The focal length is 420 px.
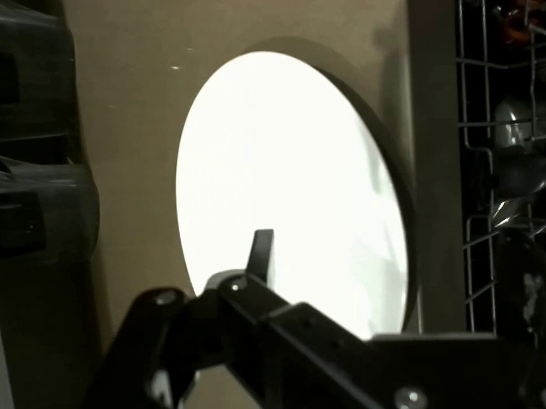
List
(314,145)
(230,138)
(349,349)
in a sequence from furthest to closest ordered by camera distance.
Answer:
(230,138) > (314,145) > (349,349)

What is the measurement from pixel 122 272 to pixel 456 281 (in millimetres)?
411

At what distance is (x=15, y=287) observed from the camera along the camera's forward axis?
0.633 meters

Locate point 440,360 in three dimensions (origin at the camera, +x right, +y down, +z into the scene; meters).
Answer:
(0.036, 0.034, 0.087)

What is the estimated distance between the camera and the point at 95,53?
466 millimetres

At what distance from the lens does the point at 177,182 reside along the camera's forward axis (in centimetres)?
31.1

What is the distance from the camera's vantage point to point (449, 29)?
0.601ft

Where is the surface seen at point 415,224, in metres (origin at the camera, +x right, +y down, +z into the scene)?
(0.061, 0.008, 0.174)

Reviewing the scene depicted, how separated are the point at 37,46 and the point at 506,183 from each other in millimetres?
532

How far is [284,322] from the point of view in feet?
0.304

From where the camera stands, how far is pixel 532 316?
5.13 inches

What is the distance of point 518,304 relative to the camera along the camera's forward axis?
0.140 metres

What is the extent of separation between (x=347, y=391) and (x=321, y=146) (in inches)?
5.50

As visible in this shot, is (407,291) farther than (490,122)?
No

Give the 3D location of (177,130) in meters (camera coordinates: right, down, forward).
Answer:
(-0.075, -0.059, 0.342)

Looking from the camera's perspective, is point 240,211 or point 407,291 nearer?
point 407,291

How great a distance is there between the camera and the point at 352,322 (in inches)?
7.77

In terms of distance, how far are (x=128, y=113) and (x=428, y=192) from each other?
329 millimetres

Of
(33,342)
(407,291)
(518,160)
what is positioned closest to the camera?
(407,291)

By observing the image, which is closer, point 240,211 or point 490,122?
point 240,211

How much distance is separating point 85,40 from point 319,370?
0.509m

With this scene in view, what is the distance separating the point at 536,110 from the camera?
40.5 cm

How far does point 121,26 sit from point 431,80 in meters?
0.325
